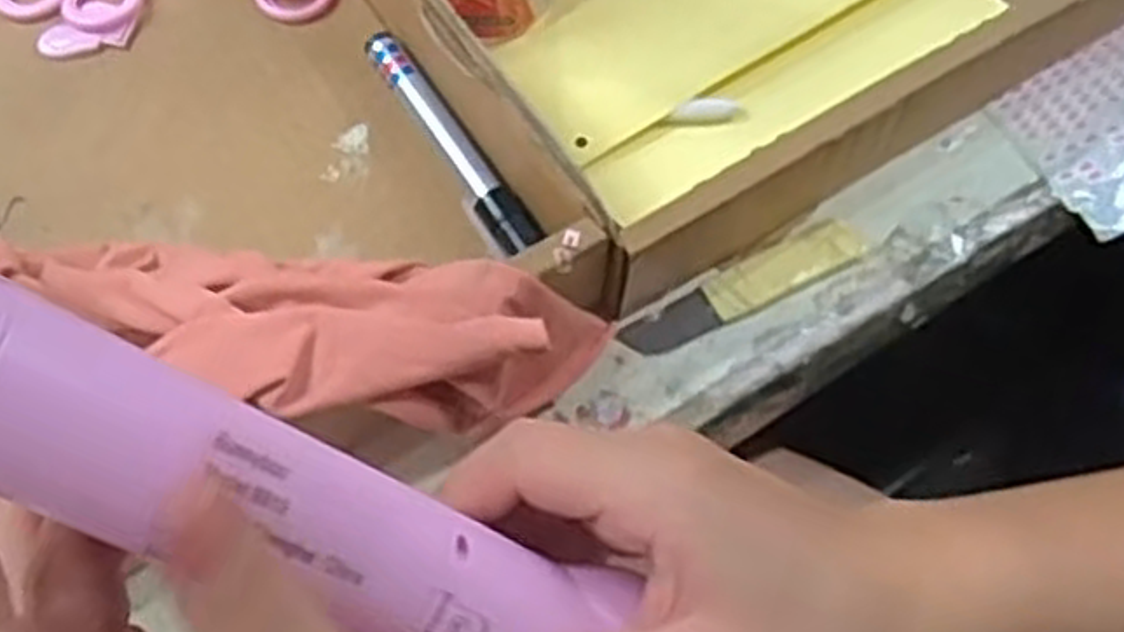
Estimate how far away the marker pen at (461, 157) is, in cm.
49.4
